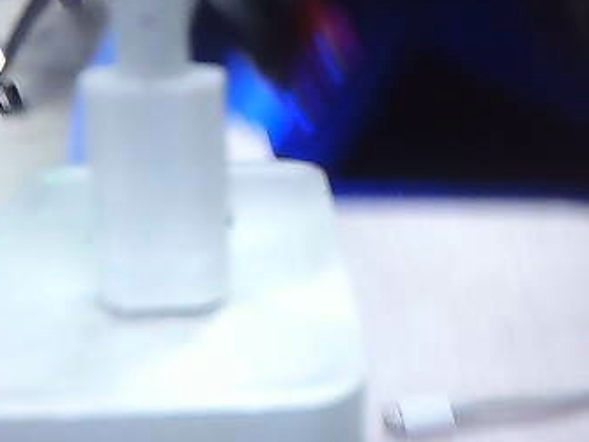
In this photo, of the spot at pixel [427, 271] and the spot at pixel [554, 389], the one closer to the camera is the spot at pixel [554, 389].
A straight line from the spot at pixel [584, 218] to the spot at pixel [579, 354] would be 3 in long.
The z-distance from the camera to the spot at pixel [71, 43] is 75 in.
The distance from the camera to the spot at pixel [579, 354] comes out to 14 in.
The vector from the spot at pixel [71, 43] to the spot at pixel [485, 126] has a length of 76 in.
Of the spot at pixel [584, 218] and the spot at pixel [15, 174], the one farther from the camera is the spot at pixel [15, 174].
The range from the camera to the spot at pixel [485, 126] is 5 in.
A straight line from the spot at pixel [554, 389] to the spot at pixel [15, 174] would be 59 in long.
